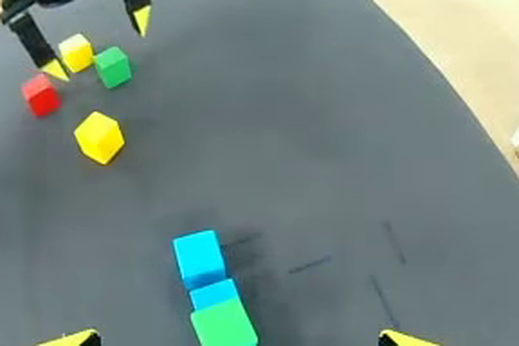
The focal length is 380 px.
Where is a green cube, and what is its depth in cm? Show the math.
Pixel: (224, 325)
Edge pixels: (198, 339), (248, 319)
Span in the image = √((248 - 198)² + (339 - 319)²) = 54 px
Actual span ≈ 3.0 cm
Distance from the camera = focal length · actual span / span in the image = 380 · 3.0 / 54 = 21.1 cm
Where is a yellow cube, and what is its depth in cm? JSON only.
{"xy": [100, 136], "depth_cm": 30.8}
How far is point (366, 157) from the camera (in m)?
0.34
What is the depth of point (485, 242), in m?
0.30
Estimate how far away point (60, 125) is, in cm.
35.3
